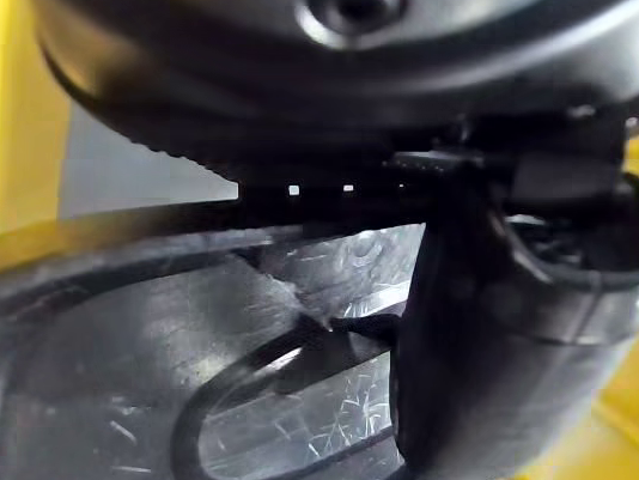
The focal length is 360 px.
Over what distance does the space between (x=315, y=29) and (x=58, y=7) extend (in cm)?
3.0

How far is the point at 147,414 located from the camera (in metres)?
0.075

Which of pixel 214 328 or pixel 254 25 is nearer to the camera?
pixel 254 25

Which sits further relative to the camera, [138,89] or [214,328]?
[214,328]

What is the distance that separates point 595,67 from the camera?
0.045m

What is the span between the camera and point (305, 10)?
0.141ft

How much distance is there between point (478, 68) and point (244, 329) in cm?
6.3

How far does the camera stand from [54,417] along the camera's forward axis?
0.066m

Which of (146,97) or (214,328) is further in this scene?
(214,328)

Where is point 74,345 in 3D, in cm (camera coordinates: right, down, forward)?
(-4.4, 1.9, 6.6)

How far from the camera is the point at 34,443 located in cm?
6.5

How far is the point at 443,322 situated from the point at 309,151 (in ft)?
0.119

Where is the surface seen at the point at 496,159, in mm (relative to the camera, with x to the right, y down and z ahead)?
(27, -12, 54)

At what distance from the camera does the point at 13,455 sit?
6.3 cm

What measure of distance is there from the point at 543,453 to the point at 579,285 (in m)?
0.040

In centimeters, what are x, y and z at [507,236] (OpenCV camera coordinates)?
(2.6, 0.0, 4.8)

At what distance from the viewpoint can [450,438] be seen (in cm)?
6.5

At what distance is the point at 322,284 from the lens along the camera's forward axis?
0.084 meters

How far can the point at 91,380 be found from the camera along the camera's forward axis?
69 mm

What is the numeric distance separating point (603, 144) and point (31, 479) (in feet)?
0.369

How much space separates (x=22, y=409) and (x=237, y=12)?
0.237 feet
